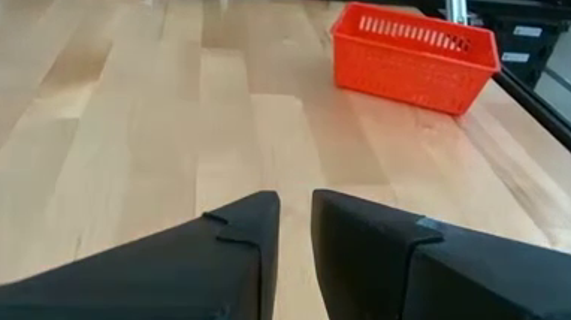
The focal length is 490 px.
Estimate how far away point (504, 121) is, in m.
0.469
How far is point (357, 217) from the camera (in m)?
0.081
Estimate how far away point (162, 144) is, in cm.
37.5
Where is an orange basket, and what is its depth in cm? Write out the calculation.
Position in the image: (411, 59)
Opposite edges: (333, 41), (491, 77)
Apparent size = sqrt((491 - 333)^2 + (77 - 41)^2) = 162 px
Actual size: about 14.5 cm
Depth = focal length * actual size / apparent size = 490 * 14.5 / 162 = 43.9 cm
